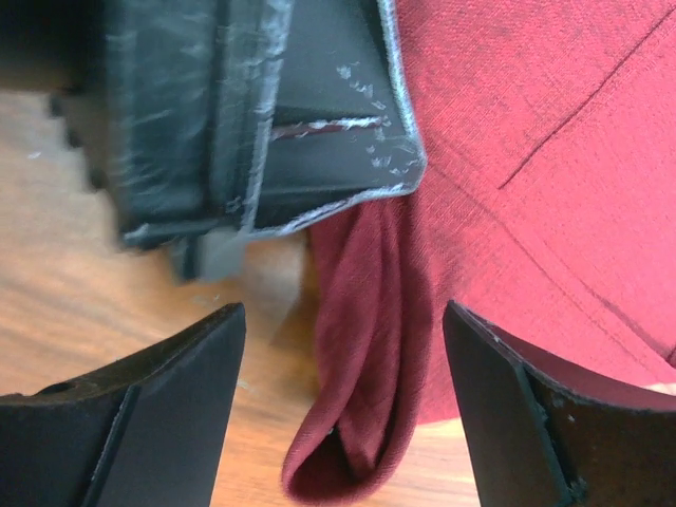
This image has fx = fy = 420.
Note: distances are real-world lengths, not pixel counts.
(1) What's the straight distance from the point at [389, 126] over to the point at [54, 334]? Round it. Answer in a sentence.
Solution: The Euclidean distance from the point at [389, 126] to the point at [54, 334] measures 14 centimeters.
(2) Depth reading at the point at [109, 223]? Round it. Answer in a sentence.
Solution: Seen from the camera, the point at [109, 223] lies at a depth of 14 centimeters.
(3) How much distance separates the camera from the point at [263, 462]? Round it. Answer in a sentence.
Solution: In camera coordinates, the point at [263, 462] has a depth of 21 centimeters.
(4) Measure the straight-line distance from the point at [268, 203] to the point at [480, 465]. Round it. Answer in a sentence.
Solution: The straight-line distance between the point at [268, 203] and the point at [480, 465] is 9 centimeters.
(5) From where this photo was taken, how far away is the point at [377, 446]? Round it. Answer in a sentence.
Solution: From the lens, the point at [377, 446] is about 17 centimeters away.
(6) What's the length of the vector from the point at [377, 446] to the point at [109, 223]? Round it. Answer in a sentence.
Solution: Between the point at [377, 446] and the point at [109, 223], the distance is 13 centimeters.
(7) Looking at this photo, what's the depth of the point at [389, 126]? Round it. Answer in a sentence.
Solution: The depth of the point at [389, 126] is 12 centimeters.
